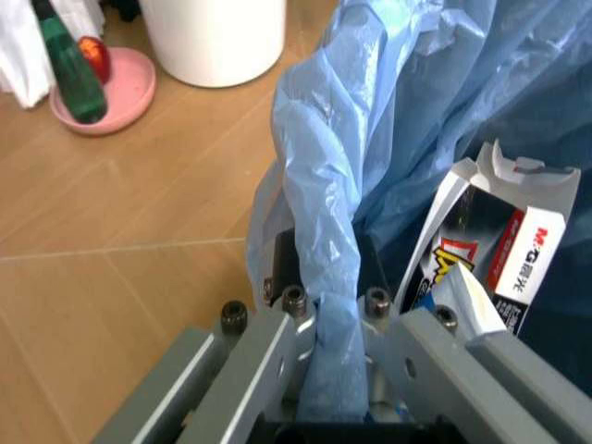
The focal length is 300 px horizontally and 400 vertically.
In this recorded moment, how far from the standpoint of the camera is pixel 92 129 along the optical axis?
60.3cm

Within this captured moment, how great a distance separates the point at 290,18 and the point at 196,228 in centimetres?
57.3

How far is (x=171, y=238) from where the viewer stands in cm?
52.1

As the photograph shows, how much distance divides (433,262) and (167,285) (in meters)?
0.417

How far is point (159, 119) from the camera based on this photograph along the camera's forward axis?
64.9 centimetres

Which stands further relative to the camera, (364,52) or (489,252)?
(489,252)

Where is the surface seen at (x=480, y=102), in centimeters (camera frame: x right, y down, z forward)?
(10.3, -5.1, 16.6)

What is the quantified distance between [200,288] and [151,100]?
37.2 centimetres

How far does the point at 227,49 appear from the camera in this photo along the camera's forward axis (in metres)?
0.641

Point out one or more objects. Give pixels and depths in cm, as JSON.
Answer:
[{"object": "carton", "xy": [500, 258], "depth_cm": 16.1}]

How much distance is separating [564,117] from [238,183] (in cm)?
49.2

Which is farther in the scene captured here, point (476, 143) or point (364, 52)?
point (476, 143)

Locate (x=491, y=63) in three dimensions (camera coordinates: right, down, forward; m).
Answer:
(0.103, -0.063, 0.156)

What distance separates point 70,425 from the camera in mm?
390

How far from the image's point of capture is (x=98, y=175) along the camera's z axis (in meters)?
0.574

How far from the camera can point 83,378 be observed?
415 millimetres

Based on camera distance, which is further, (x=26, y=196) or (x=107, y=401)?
(x=26, y=196)

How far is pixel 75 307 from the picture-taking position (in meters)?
0.459
